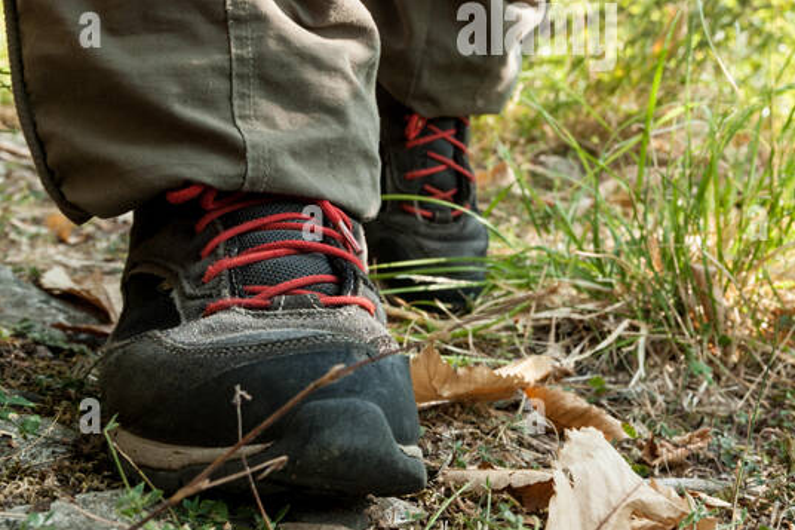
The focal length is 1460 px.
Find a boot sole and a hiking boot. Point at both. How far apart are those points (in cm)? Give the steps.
Boot sole: at (291, 457), depth ≈ 50.5 cm
Hiking boot: at (258, 352), depth ≈ 53.4 cm
Gap in the image plane ≈ 3.6 cm
Depth gap = 53.4 - 50.5 = 2.9 cm
Total distance = sqrt(gap in the image plane^2 + depth gap^2) = sqrt(3.6^2 + 2.9^2) = 4.6 cm
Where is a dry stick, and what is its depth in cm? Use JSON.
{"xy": [208, 469], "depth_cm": 46.5}
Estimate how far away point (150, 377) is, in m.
0.539
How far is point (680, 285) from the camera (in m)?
0.848
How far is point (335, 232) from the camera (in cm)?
58.8
